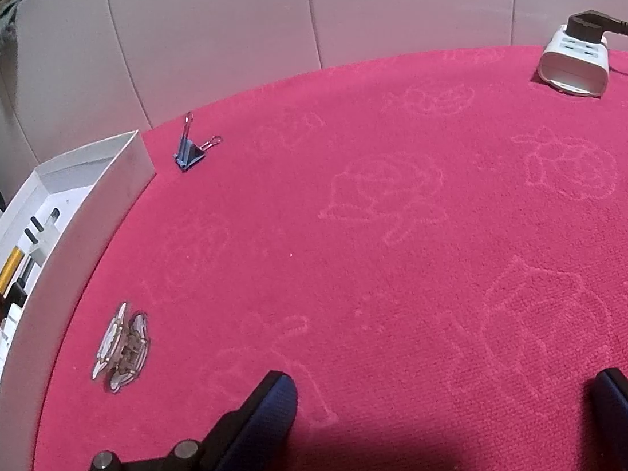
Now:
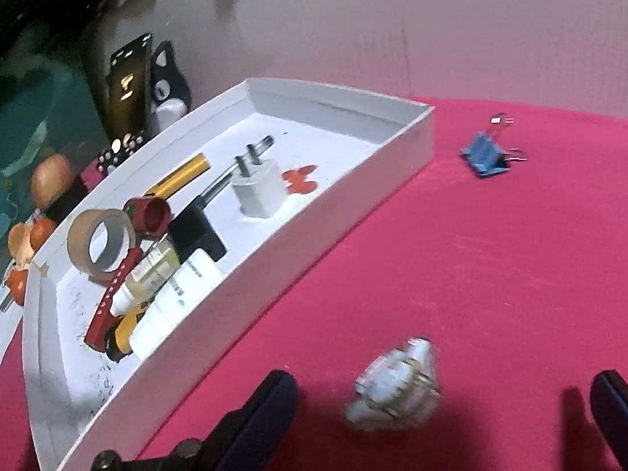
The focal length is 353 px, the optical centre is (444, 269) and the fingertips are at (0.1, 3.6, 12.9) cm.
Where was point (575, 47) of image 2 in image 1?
[259, 27]
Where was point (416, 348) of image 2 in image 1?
[121, 309]
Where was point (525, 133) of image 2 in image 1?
[224, 119]
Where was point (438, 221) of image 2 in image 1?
[154, 218]
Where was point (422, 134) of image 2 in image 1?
[136, 156]
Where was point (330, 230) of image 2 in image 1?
[84, 256]
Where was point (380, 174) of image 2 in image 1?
[109, 200]
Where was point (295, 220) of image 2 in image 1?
[54, 254]
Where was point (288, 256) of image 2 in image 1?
[59, 284]
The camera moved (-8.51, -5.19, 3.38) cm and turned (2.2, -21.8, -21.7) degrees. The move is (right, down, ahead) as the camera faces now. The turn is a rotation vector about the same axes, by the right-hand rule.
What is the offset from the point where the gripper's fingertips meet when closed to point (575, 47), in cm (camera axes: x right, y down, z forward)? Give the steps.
Same point in image 1: (259, 27)
Lens distortion: too large to triangulate
Depth ≈ 23.0 cm
Right of the camera ≈ 10.6 cm
Down from the camera ≈ -18.0 cm
Offset = (right, down, depth) - fingertips = (10.6, -18.0, 23.0) - (0.1, 3.6, 12.9) = (10.5, -21.6, 10.1) cm
Between the fingers? no
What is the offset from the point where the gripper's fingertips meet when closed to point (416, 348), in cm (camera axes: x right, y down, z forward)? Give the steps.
Same point in image 1: (121, 309)
Lens distortion: too large to triangulate
Depth ≈ 12.5 cm
Right of the camera = (x - centre x) × depth / focal length = (416 - 444) × 12.5 / 353 = -1.0 cm
Down from the camera = (y - centre y) × depth / focal length = (348 - 269) × 12.5 / 353 = 2.8 cm
Offset = (right, down, depth) - fingertips = (-1.0, 2.8, 12.5) - (0.1, 3.6, 12.9) = (-1.1, -0.8, -0.4) cm
Between the fingers? yes
